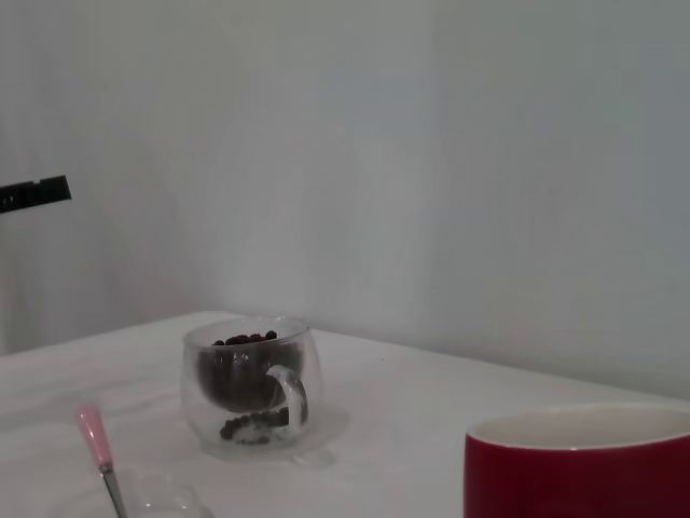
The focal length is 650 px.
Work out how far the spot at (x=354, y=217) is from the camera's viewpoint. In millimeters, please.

Close to 680 mm.

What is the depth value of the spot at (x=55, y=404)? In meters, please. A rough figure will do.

0.58 m from the camera.

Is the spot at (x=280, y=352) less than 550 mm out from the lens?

Yep.

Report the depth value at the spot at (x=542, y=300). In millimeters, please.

Roughly 549 mm from the viewpoint.

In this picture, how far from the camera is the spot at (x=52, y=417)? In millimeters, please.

552 mm.

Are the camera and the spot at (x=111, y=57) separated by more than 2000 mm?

Nope.

